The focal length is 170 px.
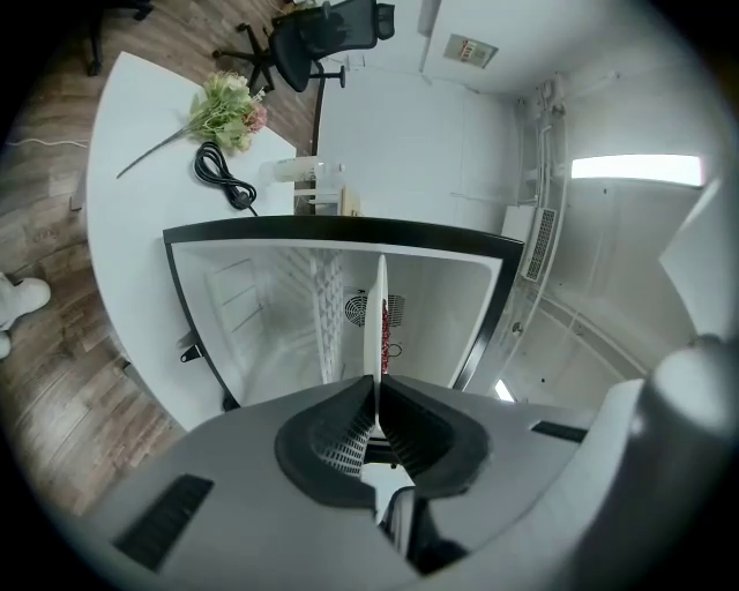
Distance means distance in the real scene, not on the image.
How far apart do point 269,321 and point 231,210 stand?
29.0 centimetres

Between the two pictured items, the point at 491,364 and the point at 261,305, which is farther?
the point at 491,364

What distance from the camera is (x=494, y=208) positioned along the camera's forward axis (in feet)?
6.732

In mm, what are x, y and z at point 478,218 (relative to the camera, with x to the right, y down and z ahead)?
(1527, -1060, 2148)

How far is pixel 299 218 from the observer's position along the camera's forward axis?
0.141 m

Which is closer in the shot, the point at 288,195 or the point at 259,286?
the point at 259,286

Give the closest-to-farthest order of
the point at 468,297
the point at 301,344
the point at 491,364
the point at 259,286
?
the point at 468,297, the point at 259,286, the point at 301,344, the point at 491,364

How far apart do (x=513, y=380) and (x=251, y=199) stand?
147.03 inches

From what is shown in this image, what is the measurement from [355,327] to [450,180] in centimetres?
248.9

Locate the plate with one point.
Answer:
(375, 313)

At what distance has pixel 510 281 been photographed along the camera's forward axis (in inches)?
5.98

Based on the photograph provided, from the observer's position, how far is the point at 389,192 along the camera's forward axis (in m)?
2.117

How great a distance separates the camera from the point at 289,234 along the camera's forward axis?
147 millimetres

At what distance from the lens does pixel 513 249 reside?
5.49 inches

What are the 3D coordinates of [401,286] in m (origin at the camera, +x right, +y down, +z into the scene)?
(0.065, -0.013, 0.377)

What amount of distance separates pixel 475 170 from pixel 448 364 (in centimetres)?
275.1

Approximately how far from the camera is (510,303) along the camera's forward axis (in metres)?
2.057

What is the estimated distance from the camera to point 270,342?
1.433ft
